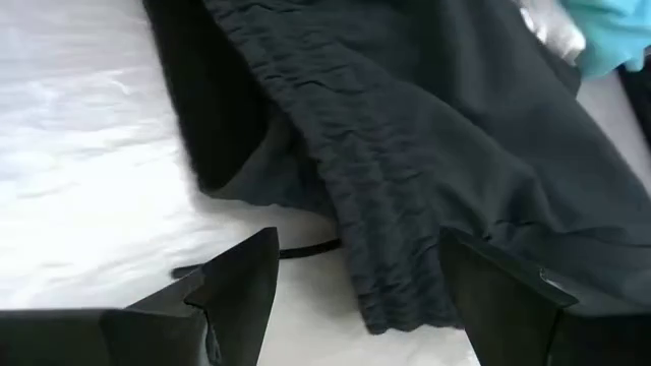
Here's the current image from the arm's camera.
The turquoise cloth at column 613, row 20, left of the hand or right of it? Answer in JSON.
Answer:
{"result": "right"}
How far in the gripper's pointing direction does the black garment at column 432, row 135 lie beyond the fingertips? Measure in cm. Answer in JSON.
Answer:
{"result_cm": 10.7}
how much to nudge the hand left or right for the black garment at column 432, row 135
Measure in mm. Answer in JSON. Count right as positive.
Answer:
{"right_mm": 54}
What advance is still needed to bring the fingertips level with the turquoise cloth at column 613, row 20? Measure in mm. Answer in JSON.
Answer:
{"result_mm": 272}
